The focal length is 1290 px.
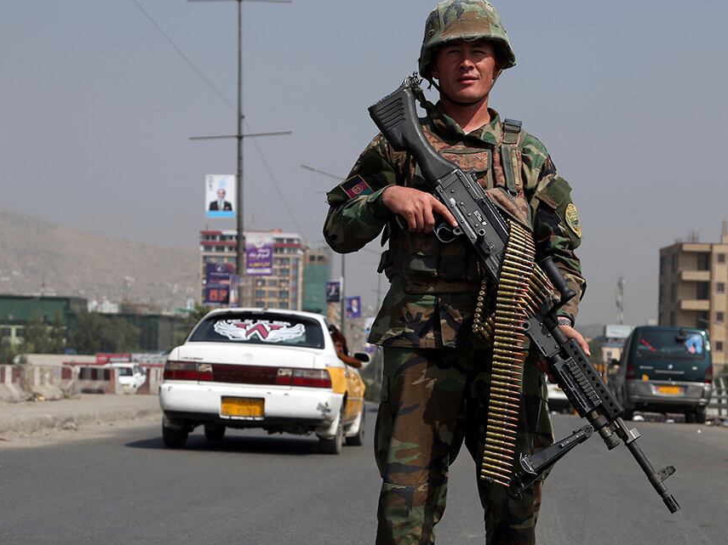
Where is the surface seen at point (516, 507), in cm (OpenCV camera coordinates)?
(45, 69, 374)

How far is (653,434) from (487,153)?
784 inches

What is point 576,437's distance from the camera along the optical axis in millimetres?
3760

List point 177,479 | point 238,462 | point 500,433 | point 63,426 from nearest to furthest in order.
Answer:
point 500,433
point 177,479
point 238,462
point 63,426

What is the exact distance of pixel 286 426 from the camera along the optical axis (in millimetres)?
13625

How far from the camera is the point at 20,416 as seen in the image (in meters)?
19.2

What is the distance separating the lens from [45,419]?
61.0 ft

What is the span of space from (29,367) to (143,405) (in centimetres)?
311

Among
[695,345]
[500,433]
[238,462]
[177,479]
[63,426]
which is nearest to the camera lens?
[500,433]

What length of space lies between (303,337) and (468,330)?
33.7 feet

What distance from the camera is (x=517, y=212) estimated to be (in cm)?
378

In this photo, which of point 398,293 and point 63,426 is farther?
point 63,426

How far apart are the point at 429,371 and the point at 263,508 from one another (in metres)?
4.95

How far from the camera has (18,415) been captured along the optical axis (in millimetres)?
19556

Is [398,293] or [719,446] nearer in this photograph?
[398,293]

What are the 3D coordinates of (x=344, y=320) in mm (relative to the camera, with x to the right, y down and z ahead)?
(-1136, 2801, 76046)

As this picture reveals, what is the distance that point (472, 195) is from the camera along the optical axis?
3.73 meters

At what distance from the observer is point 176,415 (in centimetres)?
1359

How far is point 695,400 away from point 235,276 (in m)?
13.5

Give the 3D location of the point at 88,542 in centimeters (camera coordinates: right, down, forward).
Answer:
(-138, 136, 658)

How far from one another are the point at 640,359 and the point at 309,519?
23485 millimetres

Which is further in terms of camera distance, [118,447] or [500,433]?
[118,447]

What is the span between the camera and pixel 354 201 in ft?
12.8
